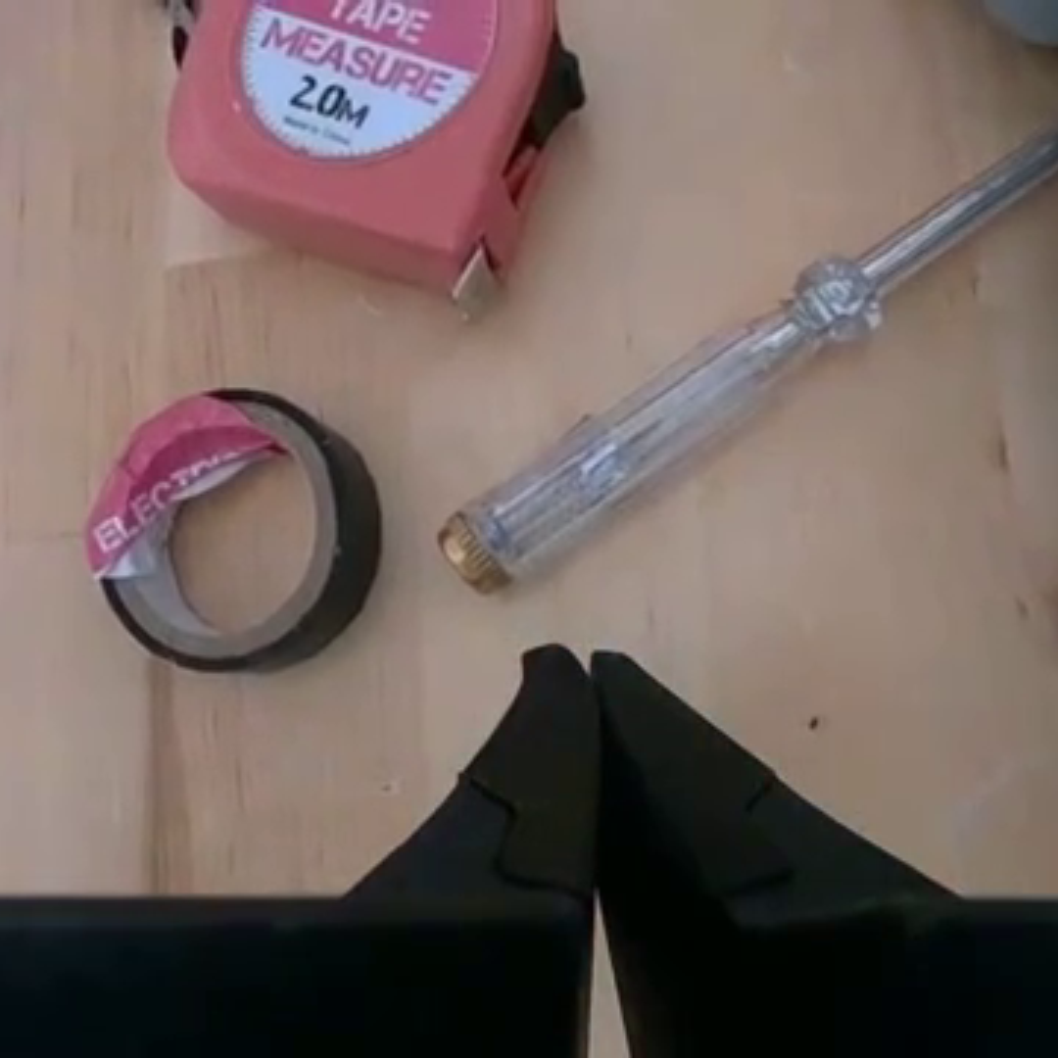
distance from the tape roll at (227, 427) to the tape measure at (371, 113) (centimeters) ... 5.2
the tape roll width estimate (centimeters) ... 4.3
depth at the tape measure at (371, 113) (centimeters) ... 14.2
